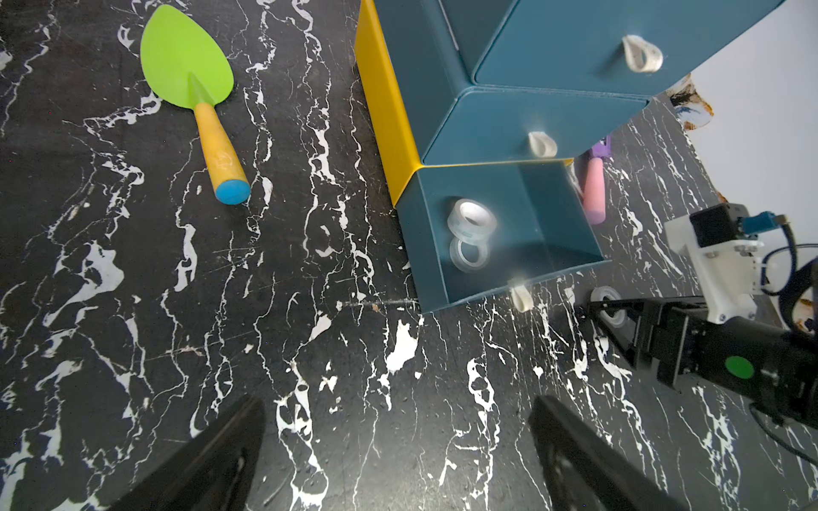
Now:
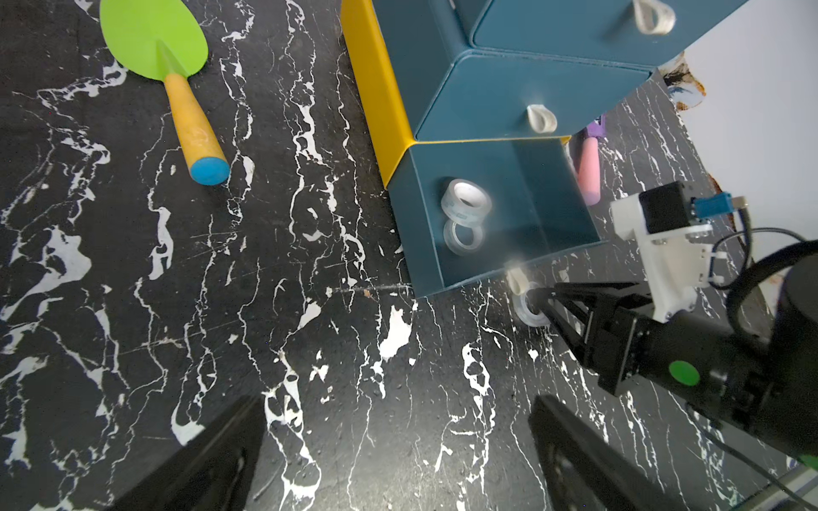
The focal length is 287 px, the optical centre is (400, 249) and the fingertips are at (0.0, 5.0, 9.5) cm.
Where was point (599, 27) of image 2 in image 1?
[593, 65]
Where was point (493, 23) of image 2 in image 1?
[493, 64]
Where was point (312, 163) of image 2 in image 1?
[326, 183]
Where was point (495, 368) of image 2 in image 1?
[499, 384]
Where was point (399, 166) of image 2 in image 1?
[407, 187]
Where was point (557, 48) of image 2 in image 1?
[554, 83]
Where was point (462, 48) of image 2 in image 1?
[465, 85]
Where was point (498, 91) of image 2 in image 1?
[500, 120]
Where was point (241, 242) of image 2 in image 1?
[258, 257]
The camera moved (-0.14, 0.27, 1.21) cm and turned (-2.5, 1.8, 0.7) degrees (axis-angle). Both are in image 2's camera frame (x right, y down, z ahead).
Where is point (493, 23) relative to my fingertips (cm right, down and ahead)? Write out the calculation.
In image 1: (493, 64)
Lens distortion: small
Corrected for the turn = (493, 64) rotated by (2.5, -1.8, -0.7) degrees = (483, 47)
Disparity in y = 47 − 23 = 24 px
Pixels from centre = 47 − 249 = -202 px
Depth = (focal length × move down − pixels from centre × move ahead) / disparity = (287 × 0.27 − (-202) × 1.21) / 24 = (77.49 − (-244.42)) / 24 = 321.91 / 24 = 13.4 cm
Right of the camera ≈ 4.4 cm
Down from the camera ≈ -9.9 cm
Offset = (right, down, depth) − fingertips = (4.4, -9.9, 13.4) − (0.0, 5.0, 9.5) = (4.4, -14.9, 3.9) cm
Between the fingers? no
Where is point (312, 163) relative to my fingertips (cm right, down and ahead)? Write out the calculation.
In image 1: (326, 183)
Lens distortion: small
Corrected for the turn = (326, 183) rotated by (2.5, -1.8, -0.7) degrees = (315, 170)
Disparity in y = 170 − 163 = 7 px, too small to triangulate
Estimated depth ≈ 26.8 cm
Right of the camera ≈ -8.2 cm
Down from the camera ≈ -7.5 cm
Offset = (right, down, depth) − fingertips = (-8.2, -7.5, 26.8) − (0.0, 5.0, 9.5) = (-8.2, -12.5, 17.3) cm
Between the fingers? no
